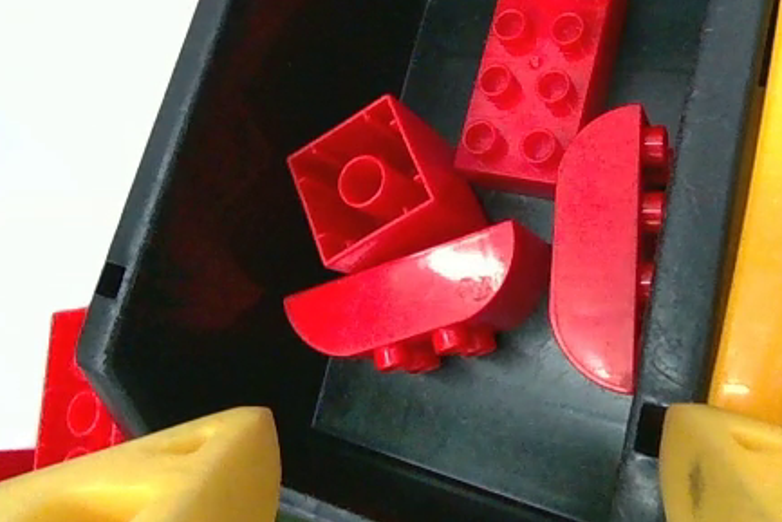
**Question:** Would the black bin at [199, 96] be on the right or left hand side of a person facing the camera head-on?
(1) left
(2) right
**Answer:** 2

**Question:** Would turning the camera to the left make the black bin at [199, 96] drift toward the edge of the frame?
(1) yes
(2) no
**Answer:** 2

